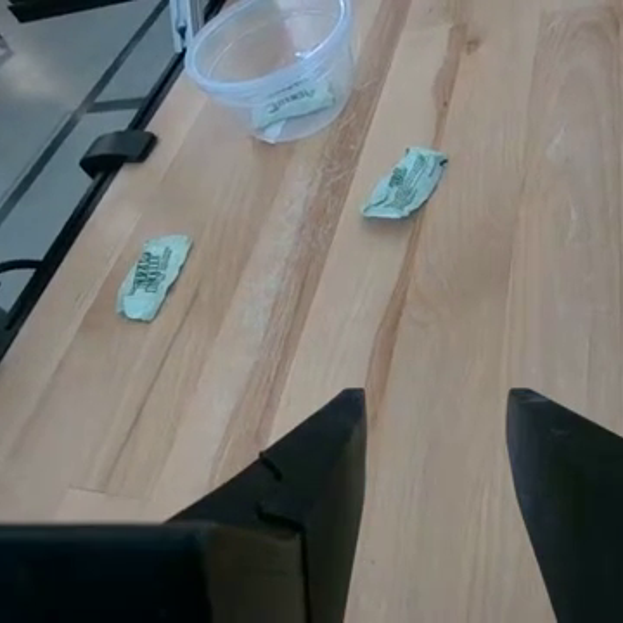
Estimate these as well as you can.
Distance of the pale green sachet @ (147, 282) from the gripper fingertips? In m, please. Tell me briefly.
0.248 meters, roughly.
